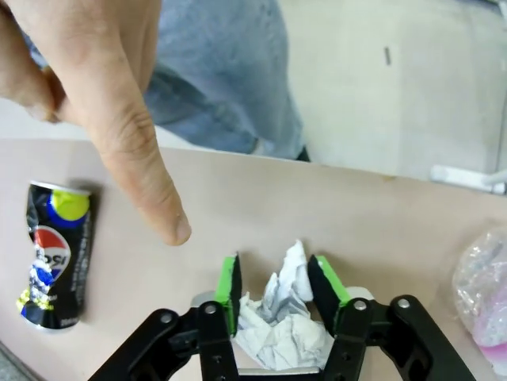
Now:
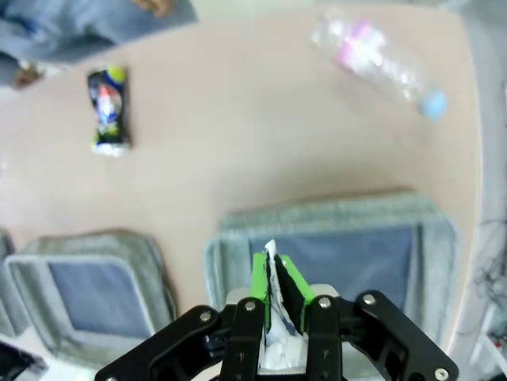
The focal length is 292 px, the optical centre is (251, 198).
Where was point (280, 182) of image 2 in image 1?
out of view
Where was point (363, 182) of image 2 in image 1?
out of view
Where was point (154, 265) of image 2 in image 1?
out of view
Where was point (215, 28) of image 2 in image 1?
[273, 181]
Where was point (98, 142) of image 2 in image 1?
[25, 308]
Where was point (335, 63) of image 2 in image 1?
[472, 329]
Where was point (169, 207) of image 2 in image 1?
out of view
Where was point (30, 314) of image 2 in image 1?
out of view
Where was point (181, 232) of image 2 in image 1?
out of view
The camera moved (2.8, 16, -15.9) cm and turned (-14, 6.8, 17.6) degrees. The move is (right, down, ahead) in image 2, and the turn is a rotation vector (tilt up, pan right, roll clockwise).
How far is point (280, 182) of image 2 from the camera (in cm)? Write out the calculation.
In image 1: out of view, so can't triangulate
Depth ≈ 34.8 cm
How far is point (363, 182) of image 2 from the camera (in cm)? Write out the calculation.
In image 1: out of view, so can't triangulate
Depth ≈ 33.4 cm
